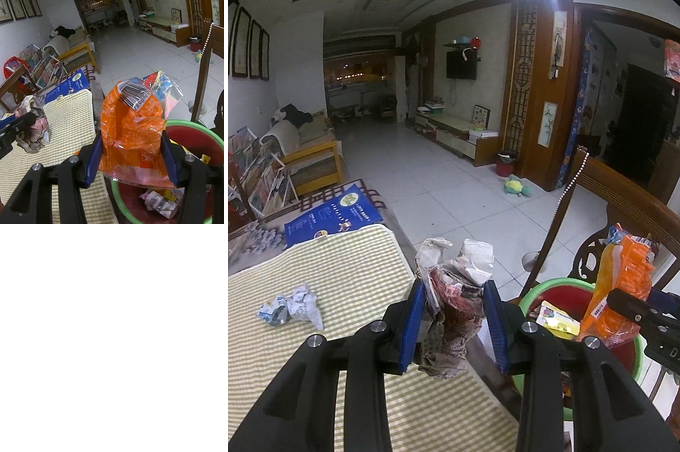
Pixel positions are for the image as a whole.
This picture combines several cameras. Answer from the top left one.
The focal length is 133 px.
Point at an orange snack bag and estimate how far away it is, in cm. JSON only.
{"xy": [133, 128], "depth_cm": 10.8}
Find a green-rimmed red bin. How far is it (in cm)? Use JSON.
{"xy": [217, 139], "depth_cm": 22.7}
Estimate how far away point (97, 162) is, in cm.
8.7
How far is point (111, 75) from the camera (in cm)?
206.3
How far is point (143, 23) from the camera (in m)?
3.141
